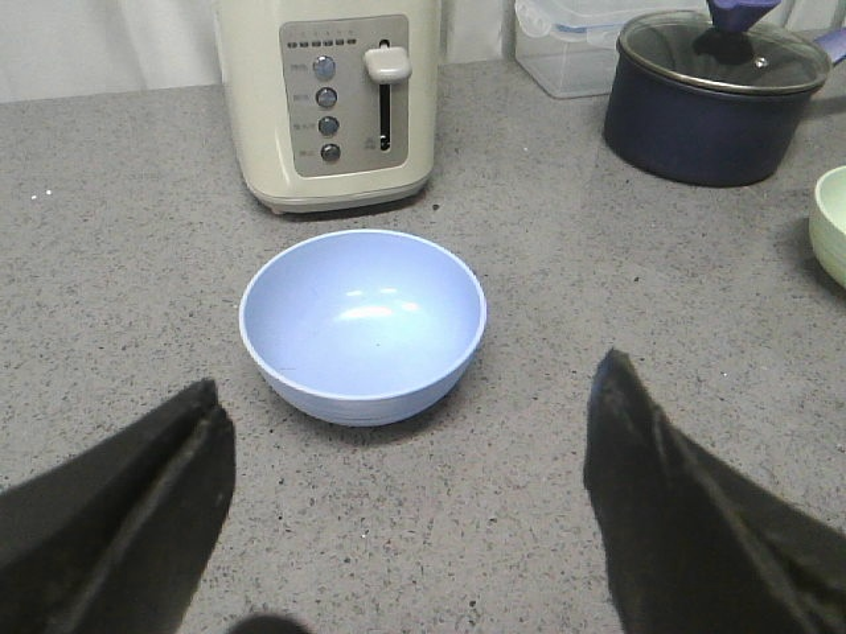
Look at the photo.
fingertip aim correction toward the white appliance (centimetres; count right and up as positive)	[-5.5, +5.1]
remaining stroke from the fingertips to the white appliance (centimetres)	34.9
